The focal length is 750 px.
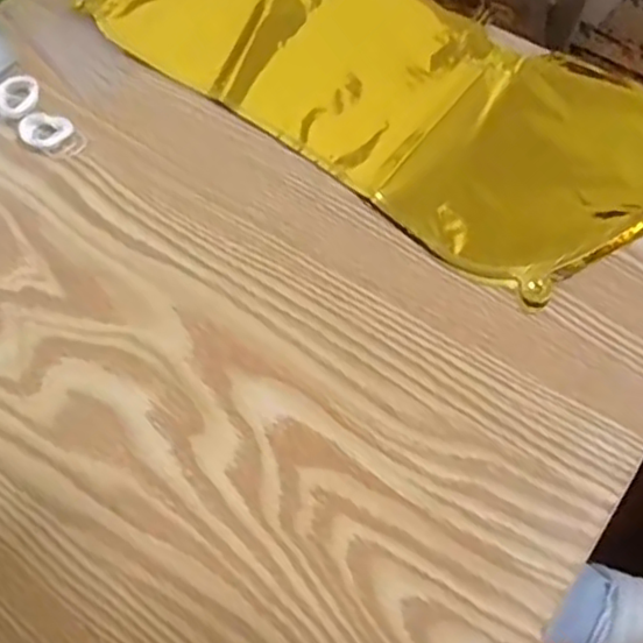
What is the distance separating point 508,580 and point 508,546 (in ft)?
0.045

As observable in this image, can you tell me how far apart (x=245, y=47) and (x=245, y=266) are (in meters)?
0.159

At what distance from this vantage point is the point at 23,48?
47.7 centimetres

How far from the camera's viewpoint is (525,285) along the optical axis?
14.68 inches

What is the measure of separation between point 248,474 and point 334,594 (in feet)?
0.211

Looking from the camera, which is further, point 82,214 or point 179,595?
point 82,214

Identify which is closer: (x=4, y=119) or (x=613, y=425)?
(x=613, y=425)

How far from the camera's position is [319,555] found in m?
0.325

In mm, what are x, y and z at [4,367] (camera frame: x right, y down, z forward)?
(-156, 22, 376)

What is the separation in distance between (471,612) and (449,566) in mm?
19

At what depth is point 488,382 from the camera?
1.170ft

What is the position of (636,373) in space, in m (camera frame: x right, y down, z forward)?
(0.150, 0.024, 0.354)

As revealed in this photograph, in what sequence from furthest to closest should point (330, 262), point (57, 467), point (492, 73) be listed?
1. point (492, 73)
2. point (330, 262)
3. point (57, 467)

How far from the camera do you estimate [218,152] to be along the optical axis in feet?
1.414

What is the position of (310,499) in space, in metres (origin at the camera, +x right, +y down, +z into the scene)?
(-0.005, 0.078, 0.336)

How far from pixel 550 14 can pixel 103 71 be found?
0.415 metres

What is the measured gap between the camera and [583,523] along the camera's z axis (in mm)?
322

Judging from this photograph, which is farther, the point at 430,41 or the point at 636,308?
the point at 430,41

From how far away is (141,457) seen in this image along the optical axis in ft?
1.147

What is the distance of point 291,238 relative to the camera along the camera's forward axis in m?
0.401

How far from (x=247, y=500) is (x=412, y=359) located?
10.2 centimetres

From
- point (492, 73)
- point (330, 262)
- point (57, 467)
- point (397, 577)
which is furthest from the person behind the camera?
point (492, 73)

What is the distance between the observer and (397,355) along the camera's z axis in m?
0.366
